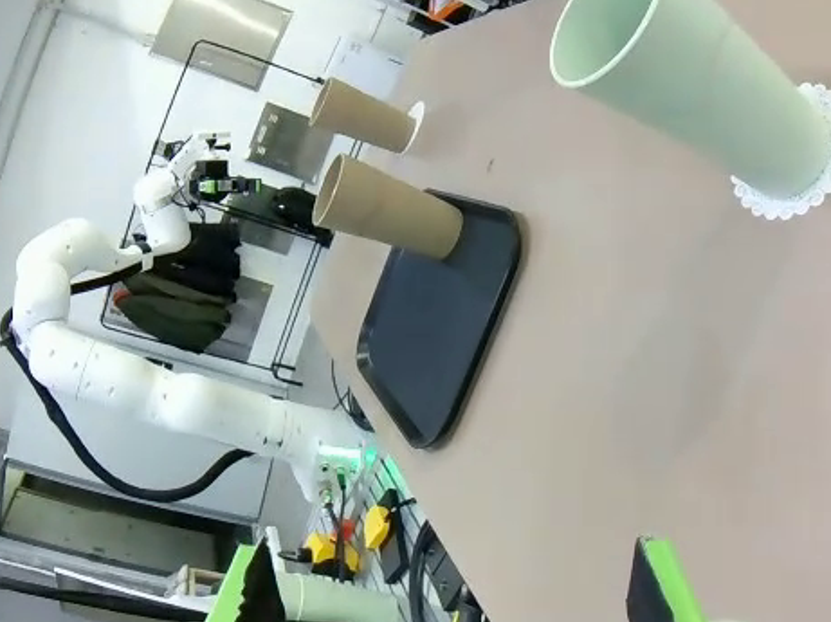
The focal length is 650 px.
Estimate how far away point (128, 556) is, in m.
5.365
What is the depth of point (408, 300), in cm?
83.5
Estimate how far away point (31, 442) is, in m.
4.292
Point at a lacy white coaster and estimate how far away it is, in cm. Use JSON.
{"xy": [772, 208], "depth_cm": 35.8}
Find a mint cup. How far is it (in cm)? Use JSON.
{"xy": [644, 42], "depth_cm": 25.1}
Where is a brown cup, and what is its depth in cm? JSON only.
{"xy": [365, 201], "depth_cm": 67.9}
